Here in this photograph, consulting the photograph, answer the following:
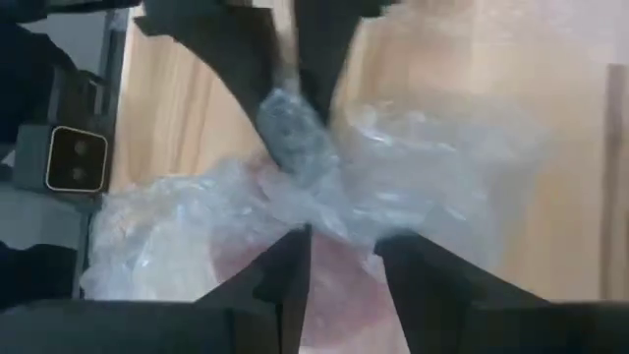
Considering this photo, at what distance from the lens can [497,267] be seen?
0.220 metres

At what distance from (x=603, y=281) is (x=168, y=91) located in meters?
0.343

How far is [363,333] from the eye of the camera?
8.76 inches

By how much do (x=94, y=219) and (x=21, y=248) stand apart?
2.54 inches

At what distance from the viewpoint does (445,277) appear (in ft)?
0.217

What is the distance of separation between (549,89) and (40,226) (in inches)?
15.74

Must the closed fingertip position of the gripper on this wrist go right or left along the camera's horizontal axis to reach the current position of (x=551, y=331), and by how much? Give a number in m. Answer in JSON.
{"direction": "right", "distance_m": 0.019}

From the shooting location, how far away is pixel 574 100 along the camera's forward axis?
222 mm

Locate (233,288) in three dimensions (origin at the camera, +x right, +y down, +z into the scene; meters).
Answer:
(-0.016, 0.021, 0.062)

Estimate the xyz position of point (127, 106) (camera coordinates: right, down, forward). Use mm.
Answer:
(-151, -58, 255)

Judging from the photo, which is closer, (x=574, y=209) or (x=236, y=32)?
(x=236, y=32)

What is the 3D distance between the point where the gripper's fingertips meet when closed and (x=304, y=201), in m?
0.040

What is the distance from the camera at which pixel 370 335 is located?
0.731 ft

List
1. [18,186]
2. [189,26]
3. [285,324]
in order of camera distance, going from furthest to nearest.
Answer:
[18,186]
[189,26]
[285,324]

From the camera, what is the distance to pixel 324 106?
0.127m

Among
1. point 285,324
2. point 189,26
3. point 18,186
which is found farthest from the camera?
point 18,186

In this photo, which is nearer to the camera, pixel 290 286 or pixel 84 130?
pixel 290 286

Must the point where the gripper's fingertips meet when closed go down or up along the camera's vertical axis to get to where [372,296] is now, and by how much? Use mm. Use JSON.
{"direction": "down", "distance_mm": 62}

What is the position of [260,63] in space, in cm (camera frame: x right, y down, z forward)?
(-1.9, -4.2, 11.5)

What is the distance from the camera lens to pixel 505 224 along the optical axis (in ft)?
0.728

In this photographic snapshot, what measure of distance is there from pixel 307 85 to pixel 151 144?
18.0 centimetres

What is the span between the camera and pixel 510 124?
22.5cm

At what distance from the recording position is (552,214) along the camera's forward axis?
8.62 inches

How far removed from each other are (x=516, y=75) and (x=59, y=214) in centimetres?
36.4

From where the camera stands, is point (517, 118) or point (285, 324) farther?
point (517, 118)

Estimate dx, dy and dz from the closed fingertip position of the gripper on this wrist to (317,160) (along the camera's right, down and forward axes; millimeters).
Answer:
(-9, -26, 31)

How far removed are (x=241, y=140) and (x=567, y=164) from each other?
234mm
